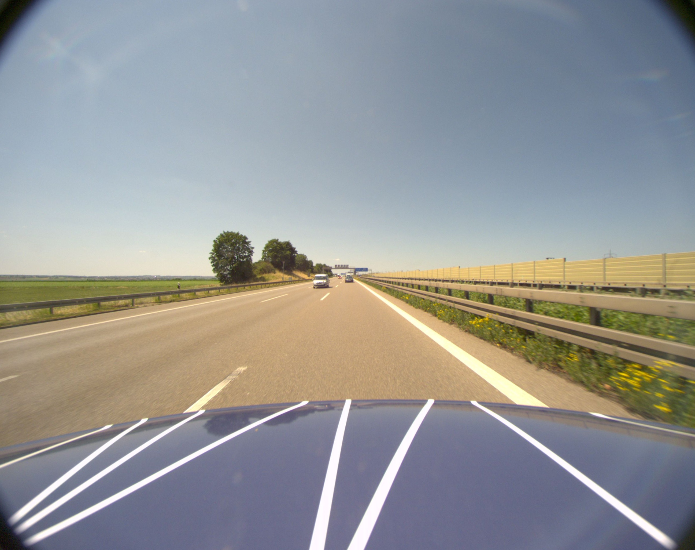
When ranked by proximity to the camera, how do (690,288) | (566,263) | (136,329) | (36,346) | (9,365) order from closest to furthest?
(9,365)
(36,346)
(136,329)
(690,288)
(566,263)

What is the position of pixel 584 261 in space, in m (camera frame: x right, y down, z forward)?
(28.13, -1.94, 29.12)

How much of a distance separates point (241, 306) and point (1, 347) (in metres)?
8.36

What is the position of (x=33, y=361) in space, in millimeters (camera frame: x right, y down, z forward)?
(-6991, 1845, 5407)

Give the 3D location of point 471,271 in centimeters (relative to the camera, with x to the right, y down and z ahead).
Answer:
(2811, -154, 5609)

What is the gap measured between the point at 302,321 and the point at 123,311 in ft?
36.8

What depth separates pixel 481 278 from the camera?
45.1 metres

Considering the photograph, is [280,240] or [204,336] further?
[280,240]

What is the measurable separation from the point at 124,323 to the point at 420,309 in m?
12.0

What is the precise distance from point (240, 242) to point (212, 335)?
55.4 m

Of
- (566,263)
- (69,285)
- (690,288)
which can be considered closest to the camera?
(690,288)

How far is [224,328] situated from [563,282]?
4011cm

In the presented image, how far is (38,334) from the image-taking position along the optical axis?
26.9 feet

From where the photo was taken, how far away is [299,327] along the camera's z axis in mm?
8037

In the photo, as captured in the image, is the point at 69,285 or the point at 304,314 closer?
the point at 304,314

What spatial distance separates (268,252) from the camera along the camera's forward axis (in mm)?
75174

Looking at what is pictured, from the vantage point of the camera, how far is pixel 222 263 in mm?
54830

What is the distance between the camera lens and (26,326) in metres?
9.32

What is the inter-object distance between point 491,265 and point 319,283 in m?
36.3

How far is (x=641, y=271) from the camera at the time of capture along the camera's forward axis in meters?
23.4

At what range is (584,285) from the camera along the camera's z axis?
2499cm

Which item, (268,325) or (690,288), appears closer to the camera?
(268,325)

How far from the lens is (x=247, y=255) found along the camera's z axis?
5815 centimetres
